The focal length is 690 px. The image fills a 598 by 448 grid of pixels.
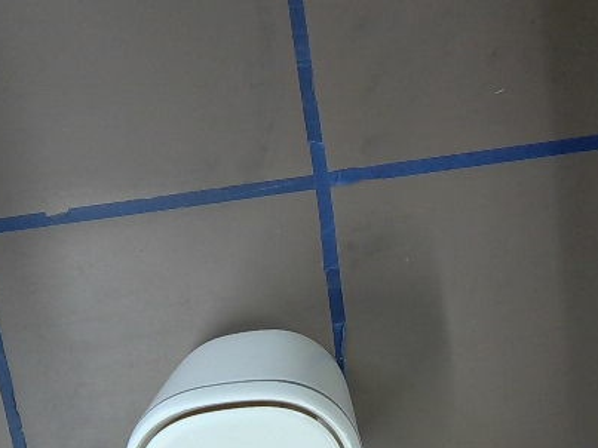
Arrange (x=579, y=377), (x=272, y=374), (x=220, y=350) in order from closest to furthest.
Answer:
(x=272, y=374)
(x=220, y=350)
(x=579, y=377)

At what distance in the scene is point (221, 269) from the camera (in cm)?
47.1

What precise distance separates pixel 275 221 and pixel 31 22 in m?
0.199

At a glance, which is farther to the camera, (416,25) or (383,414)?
(383,414)

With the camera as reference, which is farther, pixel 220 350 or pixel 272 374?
pixel 220 350

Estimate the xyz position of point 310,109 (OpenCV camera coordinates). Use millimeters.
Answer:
(8, -75, 453)

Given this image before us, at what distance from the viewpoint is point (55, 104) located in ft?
1.499

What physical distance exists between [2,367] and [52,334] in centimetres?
4.5

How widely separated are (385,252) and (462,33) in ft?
0.493

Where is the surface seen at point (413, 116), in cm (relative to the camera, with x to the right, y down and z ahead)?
(7.5, -7.0, 45.2)

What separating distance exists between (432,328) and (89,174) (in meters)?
0.255

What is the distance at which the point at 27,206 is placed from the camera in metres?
0.468

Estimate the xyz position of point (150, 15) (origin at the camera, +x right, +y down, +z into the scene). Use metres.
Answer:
(-0.094, -0.132, 0.447)

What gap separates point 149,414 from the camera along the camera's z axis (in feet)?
1.170

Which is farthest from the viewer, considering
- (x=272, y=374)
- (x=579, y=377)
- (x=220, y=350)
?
(x=579, y=377)

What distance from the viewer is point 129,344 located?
0.481 m

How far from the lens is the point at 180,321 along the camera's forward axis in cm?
47.8

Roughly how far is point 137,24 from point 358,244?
0.201 metres

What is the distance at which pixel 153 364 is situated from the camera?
483mm

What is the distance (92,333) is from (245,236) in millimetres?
128

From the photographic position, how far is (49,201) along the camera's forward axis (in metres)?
0.467

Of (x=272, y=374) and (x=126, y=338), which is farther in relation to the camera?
(x=126, y=338)

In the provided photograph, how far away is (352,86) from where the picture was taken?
0.450 m
